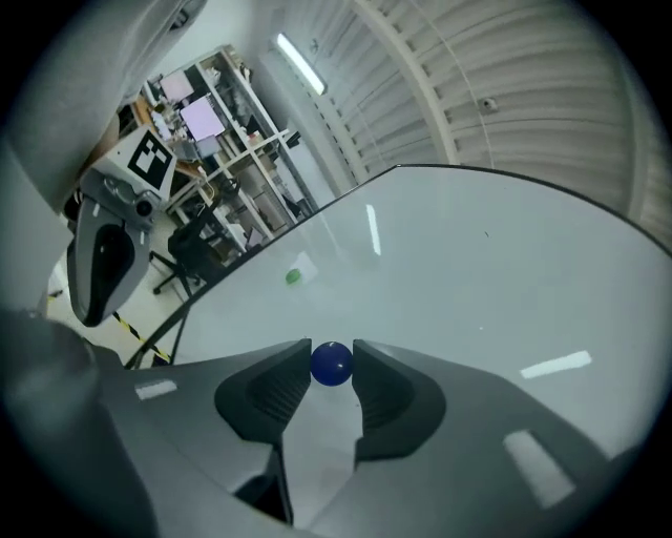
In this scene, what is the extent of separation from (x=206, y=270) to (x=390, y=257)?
1.444 metres

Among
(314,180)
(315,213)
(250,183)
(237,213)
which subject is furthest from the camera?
(314,180)

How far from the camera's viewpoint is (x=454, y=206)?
0.795ft

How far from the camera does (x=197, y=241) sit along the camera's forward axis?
99.7 cm

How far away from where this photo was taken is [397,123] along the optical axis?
4.468 ft

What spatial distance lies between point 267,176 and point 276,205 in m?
1.263

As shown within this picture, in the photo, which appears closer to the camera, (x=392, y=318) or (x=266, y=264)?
(x=392, y=318)

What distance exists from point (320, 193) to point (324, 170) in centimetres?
110.5

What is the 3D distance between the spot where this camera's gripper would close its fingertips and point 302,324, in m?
0.099

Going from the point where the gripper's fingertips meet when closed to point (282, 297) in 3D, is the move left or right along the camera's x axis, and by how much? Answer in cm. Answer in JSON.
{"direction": "left", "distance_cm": 8.0}

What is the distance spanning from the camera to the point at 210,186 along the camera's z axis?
60.40 inches

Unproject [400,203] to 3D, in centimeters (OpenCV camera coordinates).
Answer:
(14.3, -14.0, 32.3)

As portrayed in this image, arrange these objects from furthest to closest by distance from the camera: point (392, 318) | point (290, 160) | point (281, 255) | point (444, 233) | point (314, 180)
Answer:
point (314, 180), point (290, 160), point (281, 255), point (444, 233), point (392, 318)

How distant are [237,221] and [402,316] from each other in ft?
8.693

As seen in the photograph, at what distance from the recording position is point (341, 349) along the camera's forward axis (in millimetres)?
102

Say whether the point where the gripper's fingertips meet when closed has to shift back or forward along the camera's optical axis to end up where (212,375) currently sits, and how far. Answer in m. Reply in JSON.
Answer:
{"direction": "back", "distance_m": 0.058}

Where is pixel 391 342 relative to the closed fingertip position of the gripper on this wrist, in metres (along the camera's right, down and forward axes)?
(0.060, 0.019, 0.033)

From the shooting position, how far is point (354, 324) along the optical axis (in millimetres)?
169

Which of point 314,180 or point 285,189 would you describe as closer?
point 285,189

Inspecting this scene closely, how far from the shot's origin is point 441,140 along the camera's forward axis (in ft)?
3.458

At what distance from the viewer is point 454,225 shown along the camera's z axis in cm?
21.1

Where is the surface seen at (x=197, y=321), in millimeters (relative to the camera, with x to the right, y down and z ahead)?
(-359, 141, 324)

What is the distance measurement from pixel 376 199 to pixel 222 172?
218.8cm

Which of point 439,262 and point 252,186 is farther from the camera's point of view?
point 252,186

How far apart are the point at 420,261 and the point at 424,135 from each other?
6.273 ft

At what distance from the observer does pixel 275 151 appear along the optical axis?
2.192 m

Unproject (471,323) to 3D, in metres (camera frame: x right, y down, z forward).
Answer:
(0.126, 0.052, 0.116)
